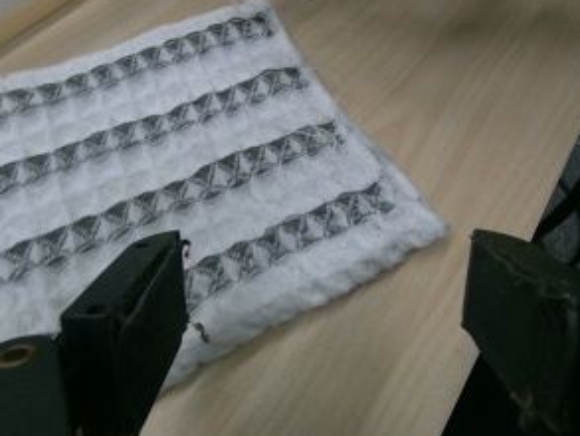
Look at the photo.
please estimate depth for the surface at (262,18)
Answer:
20.4 cm
Give the depth of the surface at (551,141) relative to the camera.
Answer:
16.8 cm
Estimate the real-world distance between the surface at (499,123) and the surface at (268,252).
Answer:
10.9 cm
Give me the direct distance from the surface at (262,18) to the surface at (551,141).
Answer:
13.7 cm
how far is it the surface at (202,50) to the surface at (547,84)
Answer:
15.1 cm
Depth to the surface at (202,50), please.
Answer:
19.2 cm
I need to know which of the surface at (547,84) and the surface at (268,252) is farther from the camera.
Answer:
the surface at (547,84)
